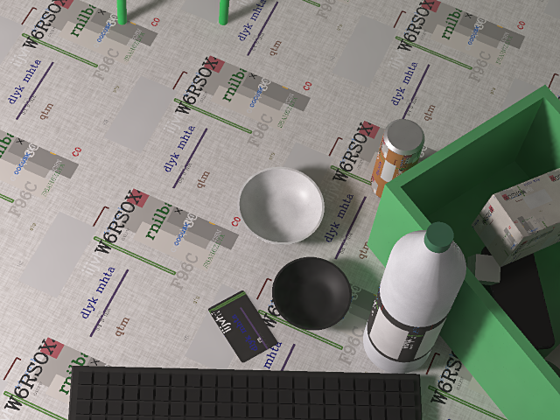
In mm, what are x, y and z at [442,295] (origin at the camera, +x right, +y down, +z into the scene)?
(181, 95, 1565)

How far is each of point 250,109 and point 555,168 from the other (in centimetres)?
42.0

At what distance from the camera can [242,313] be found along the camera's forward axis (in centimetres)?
179.3

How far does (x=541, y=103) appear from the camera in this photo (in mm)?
1791

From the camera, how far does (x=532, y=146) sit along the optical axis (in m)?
1.865

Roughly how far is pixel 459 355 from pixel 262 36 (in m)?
0.543

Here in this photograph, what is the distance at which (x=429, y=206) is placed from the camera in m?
1.841

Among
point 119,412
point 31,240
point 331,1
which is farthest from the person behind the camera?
point 331,1

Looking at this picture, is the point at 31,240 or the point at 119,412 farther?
the point at 31,240

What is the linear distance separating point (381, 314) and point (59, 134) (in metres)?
0.526

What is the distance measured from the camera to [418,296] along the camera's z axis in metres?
1.565

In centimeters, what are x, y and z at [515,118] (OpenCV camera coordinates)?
(29.8, -11.6, 177.4)

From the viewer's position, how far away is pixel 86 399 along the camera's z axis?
1.711 metres

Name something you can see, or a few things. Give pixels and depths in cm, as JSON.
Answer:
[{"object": "cube", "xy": [484, 269], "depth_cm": 175.1}, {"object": "bowl", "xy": [311, 293], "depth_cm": 181.0}]

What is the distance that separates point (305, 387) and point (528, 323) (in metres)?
0.293

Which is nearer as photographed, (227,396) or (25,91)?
(227,396)

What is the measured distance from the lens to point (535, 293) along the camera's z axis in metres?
1.790

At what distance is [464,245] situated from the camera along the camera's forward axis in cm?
186.0
